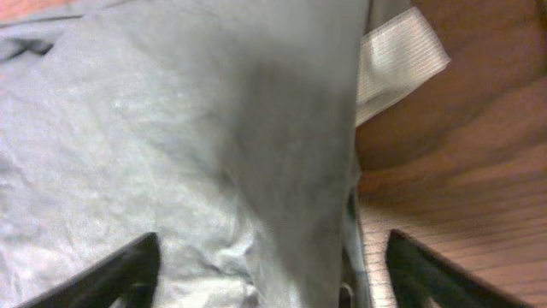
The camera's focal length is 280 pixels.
The gripper needs to line up with the grey cloth located at [177, 118]; what side-to-side move does that take? Use centimetres. Reply in plain English.
Measured sideways from the fingers, the position of the grey cloth located at [177, 118] is 5.2 cm left.
Along the gripper's pointing direction, would the grey cloth located at [177, 118] lie beyond a 3 cm advance? Yes or no?
Yes.
